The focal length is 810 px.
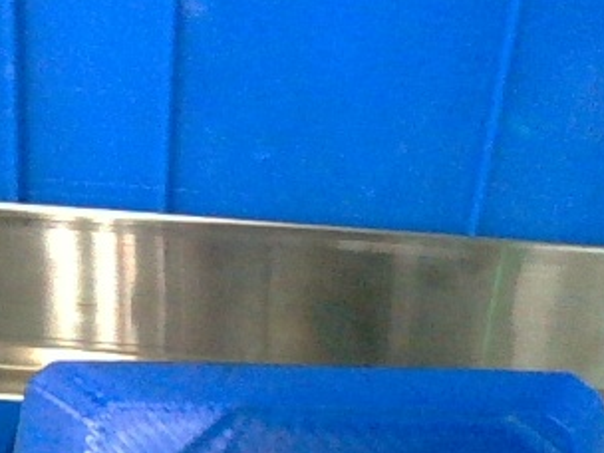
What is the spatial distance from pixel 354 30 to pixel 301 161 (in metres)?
0.057

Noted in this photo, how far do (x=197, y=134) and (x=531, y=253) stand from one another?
0.150 metres

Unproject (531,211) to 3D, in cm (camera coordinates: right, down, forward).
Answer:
(9.8, -0.5, 36.5)

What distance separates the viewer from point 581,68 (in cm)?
34.7

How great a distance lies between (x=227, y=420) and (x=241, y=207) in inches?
11.28

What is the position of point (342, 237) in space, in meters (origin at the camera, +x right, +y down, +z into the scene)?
(0.016, 0.005, 0.345)

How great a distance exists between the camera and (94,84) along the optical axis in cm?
33.5

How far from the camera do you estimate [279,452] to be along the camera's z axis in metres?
0.071

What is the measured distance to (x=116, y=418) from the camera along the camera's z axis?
7.3 cm

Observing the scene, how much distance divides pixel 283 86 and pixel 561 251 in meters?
0.136

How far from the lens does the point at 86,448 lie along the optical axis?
7.1 centimetres

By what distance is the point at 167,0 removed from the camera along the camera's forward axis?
326 mm

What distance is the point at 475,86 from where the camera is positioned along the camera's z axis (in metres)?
0.346

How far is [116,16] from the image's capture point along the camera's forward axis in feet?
1.073

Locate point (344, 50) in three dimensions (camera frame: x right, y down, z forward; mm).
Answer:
(16, -70, 337)

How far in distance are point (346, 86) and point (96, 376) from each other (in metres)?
0.276

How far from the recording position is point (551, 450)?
2.88 inches

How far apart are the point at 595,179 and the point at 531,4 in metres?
0.079
